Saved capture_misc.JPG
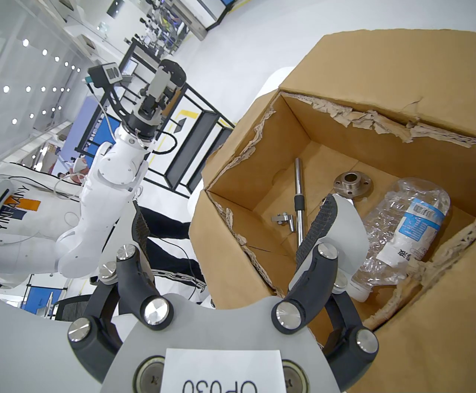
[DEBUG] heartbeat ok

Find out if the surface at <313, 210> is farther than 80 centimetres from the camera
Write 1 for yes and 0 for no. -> 0
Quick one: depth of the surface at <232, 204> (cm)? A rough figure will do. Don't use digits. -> forty centimetres
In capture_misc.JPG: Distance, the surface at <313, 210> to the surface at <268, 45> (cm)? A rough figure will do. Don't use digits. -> two hundred thirty-two centimetres
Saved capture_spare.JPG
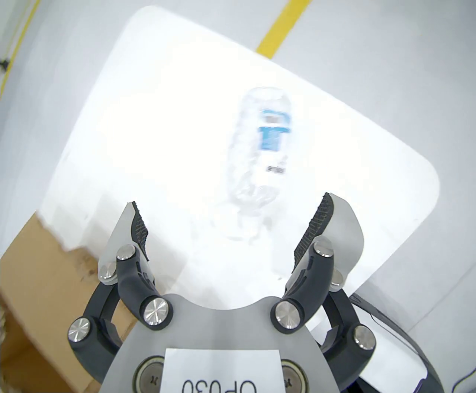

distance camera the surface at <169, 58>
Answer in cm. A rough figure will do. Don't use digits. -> thirty-two centimetres
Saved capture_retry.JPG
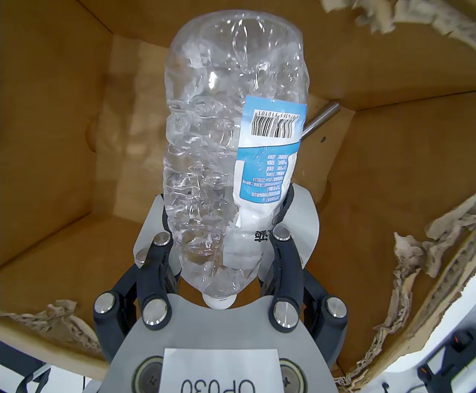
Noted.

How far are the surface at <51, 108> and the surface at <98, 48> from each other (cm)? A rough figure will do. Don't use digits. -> eight centimetres
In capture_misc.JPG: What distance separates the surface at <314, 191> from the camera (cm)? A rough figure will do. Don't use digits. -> thirty-seven centimetres
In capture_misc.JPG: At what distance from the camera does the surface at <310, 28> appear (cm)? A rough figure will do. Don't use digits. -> one hundred fifty-one centimetres
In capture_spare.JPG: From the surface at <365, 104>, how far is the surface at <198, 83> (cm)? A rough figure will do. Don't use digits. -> seventy-eight centimetres
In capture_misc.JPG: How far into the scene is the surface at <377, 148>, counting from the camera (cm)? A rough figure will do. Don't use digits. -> twenty-four centimetres
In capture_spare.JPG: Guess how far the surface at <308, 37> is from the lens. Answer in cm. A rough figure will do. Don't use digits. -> seventy-seven centimetres
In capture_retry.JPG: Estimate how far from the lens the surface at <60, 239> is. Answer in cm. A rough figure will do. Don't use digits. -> eighteen centimetres
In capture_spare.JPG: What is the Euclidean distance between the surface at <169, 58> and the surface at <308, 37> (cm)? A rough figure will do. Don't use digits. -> eighty-two centimetres
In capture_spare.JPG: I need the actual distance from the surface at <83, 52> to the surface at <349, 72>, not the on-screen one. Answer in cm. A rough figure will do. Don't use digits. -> one hundred seventy-two centimetres
